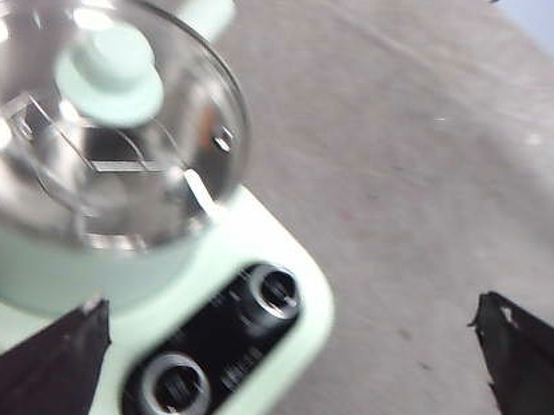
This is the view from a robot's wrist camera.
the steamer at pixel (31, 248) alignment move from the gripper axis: Left 11.6 centimeters and down 5.5 centimeters.
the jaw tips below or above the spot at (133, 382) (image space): Above.
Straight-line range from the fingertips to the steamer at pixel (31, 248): 18.4 centimeters.
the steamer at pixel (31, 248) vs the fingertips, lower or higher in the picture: Higher.
